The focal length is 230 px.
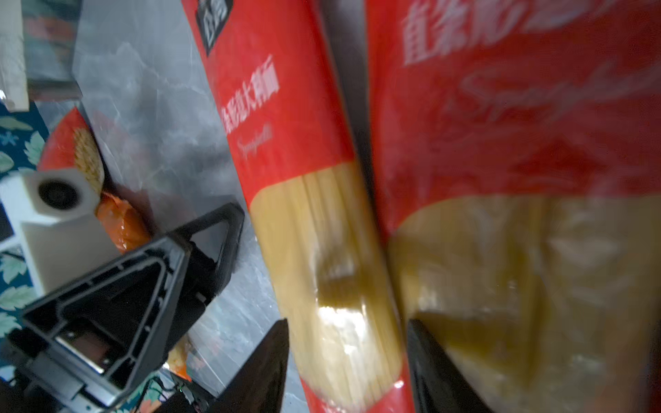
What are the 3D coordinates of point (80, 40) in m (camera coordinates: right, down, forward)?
(-0.302, -0.169, 0.263)

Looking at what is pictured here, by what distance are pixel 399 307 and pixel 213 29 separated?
0.435 feet

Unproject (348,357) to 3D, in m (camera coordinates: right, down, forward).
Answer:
(0.001, 0.058, 0.090)

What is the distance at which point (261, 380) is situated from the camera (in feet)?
0.23

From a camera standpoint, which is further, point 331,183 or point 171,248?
point 171,248

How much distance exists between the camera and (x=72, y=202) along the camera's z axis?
0.16 meters

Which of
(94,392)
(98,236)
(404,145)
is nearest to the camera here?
(404,145)

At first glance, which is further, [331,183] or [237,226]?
[237,226]

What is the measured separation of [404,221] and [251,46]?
84 mm

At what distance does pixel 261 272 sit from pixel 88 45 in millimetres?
310

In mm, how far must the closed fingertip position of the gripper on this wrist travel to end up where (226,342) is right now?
271

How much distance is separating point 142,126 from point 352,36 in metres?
0.26

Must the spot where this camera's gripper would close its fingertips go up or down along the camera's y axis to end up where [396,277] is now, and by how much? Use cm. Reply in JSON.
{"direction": "up", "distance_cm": 2.3}

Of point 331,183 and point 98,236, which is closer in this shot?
point 331,183

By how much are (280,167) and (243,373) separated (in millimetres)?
64

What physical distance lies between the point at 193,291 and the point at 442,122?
0.22 m

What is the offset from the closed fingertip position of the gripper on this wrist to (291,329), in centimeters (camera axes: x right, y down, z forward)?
(-2.4, 0.6, 1.3)

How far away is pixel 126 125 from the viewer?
264mm

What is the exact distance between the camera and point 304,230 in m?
0.09

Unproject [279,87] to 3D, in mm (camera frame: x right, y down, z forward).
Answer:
(-25, -39, 85)

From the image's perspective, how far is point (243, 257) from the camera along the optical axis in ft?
0.66

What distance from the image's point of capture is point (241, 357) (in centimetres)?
27.5

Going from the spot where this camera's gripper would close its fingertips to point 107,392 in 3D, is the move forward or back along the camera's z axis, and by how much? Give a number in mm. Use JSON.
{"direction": "forward", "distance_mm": 23}

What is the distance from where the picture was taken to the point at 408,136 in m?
0.07

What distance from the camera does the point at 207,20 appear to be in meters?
0.10

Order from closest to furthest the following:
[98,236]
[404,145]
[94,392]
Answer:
1. [404,145]
2. [94,392]
3. [98,236]

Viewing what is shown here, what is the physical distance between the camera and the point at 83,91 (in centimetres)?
30.9
